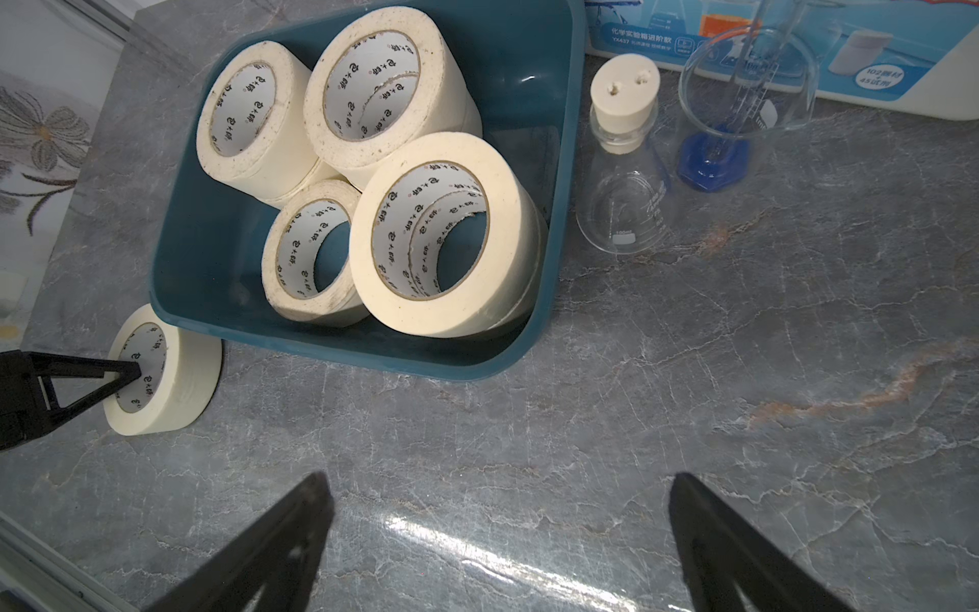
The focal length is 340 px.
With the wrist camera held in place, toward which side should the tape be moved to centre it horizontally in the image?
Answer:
right
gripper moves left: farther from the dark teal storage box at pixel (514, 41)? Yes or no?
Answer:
yes
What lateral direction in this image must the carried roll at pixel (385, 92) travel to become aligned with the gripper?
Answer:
right
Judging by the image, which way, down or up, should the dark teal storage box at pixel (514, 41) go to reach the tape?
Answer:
down
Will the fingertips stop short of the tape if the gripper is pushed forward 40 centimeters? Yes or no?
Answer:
no
